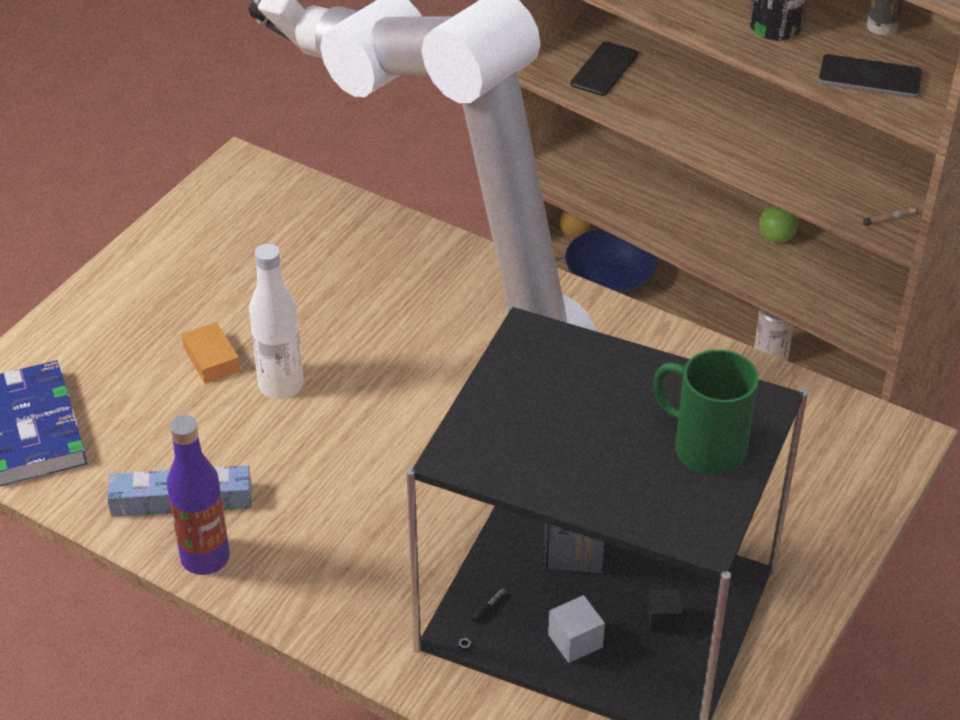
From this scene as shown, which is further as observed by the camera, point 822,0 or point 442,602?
point 822,0

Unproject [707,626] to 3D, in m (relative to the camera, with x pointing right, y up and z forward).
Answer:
(0.264, -0.310, 2.106)

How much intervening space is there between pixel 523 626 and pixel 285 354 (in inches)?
19.28

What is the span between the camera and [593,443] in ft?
6.255

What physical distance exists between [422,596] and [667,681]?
30.9cm

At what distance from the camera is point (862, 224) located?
9.754ft

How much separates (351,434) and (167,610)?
1.108 meters

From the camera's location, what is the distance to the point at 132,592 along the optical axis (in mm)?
3332

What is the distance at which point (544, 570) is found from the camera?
2.164 m

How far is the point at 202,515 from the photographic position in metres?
2.099

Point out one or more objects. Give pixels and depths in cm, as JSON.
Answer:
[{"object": "bottle", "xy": [275, 329], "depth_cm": 229.3}]

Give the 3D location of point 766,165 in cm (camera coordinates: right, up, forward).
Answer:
(48.7, 33.1, 308.2)

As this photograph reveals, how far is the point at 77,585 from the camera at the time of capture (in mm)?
3344

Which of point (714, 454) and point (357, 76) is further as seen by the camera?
point (357, 76)

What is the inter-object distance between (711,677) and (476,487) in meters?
0.319

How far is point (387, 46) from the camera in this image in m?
2.164

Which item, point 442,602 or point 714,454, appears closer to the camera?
point 714,454

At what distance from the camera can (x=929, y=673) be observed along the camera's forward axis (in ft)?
10.524
